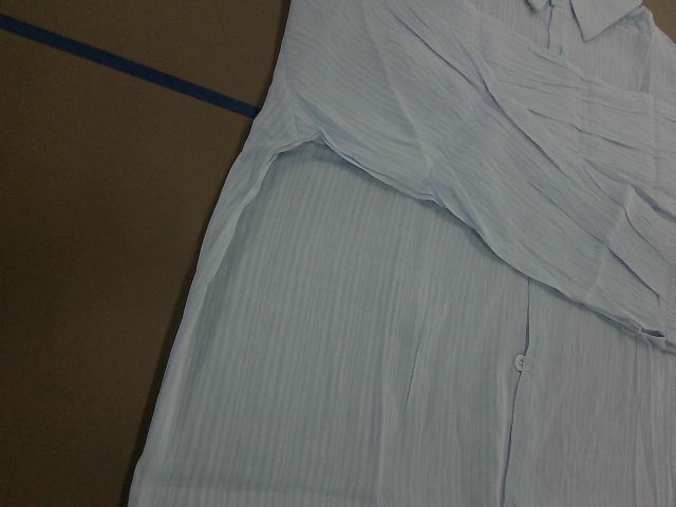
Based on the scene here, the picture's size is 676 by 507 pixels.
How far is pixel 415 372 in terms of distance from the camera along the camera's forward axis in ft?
1.111

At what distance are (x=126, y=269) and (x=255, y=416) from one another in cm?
11.6

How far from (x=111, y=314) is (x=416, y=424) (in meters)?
0.205

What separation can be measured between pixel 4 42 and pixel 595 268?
1.505ft

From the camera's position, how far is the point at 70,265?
0.278m

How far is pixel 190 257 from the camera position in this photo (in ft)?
0.996

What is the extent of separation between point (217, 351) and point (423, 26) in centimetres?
31.1

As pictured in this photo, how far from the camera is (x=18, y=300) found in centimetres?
26.6

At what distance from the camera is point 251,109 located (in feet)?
1.115

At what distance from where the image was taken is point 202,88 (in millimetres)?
330

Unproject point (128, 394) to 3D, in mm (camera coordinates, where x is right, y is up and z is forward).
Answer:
(-118, -77, 275)

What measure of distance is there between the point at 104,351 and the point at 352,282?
15.8cm

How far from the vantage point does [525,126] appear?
42.7 cm

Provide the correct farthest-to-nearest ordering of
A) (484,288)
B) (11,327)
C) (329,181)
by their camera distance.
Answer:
1. (484,288)
2. (329,181)
3. (11,327)

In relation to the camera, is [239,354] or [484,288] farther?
[484,288]

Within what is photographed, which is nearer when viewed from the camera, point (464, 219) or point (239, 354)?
point (239, 354)

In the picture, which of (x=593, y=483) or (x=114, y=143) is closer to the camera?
(x=114, y=143)

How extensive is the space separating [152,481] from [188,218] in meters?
0.152

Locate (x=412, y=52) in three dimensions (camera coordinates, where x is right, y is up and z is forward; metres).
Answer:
(0.060, 0.167, 0.401)

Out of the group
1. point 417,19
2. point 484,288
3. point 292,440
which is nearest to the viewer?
point 292,440

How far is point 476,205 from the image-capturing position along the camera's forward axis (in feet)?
1.281

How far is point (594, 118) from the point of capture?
18.23 inches

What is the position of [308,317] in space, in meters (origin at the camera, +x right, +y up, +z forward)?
(-0.019, -0.040, 0.321)
